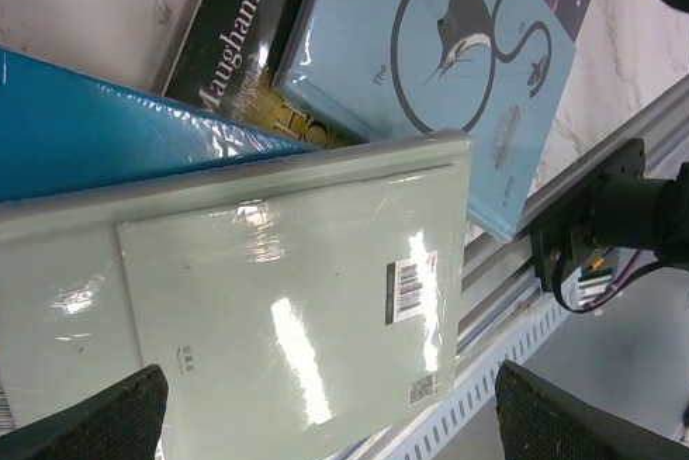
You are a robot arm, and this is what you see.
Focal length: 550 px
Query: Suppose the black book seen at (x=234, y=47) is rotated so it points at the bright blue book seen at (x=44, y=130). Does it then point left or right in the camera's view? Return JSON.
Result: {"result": "left"}
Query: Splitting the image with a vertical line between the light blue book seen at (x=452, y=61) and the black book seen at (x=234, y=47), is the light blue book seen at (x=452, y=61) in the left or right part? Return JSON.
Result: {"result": "right"}
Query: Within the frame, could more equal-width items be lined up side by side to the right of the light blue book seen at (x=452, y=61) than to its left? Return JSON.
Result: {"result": "no"}
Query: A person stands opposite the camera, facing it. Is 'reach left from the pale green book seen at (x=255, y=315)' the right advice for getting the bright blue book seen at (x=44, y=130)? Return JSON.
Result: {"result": "no"}
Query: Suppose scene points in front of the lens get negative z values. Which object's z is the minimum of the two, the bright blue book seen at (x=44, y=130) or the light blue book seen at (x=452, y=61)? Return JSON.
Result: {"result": "the light blue book"}
